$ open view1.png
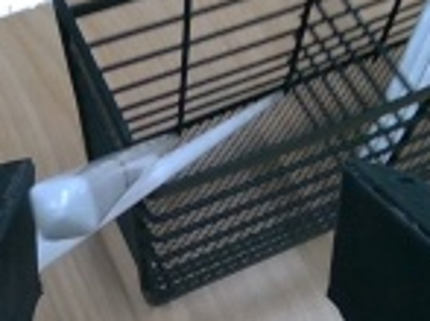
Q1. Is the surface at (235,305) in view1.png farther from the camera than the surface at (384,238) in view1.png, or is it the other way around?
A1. surface at (235,305) in view1.png

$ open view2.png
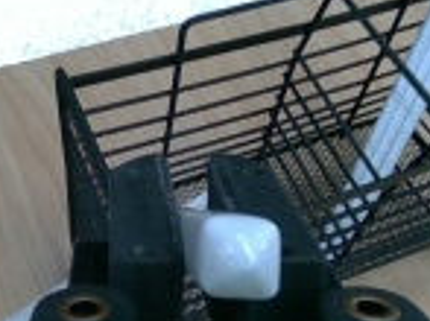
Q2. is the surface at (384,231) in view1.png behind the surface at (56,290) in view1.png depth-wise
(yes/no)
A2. no

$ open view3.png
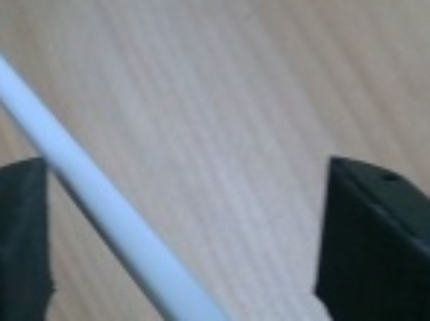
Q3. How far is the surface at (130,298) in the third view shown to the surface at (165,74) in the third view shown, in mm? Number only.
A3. 79

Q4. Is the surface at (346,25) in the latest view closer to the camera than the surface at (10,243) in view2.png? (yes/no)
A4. yes

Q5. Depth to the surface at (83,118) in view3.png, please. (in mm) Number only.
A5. 213

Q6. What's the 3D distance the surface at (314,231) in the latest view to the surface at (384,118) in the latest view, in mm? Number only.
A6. 50

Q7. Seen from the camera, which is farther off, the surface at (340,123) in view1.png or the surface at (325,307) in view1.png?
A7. surface at (325,307) in view1.png

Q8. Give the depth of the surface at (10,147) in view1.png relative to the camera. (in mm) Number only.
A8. 344

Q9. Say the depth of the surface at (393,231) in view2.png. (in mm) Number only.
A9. 365

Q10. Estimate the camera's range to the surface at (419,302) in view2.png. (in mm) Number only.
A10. 348

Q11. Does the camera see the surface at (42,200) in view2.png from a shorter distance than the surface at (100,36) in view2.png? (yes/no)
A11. yes

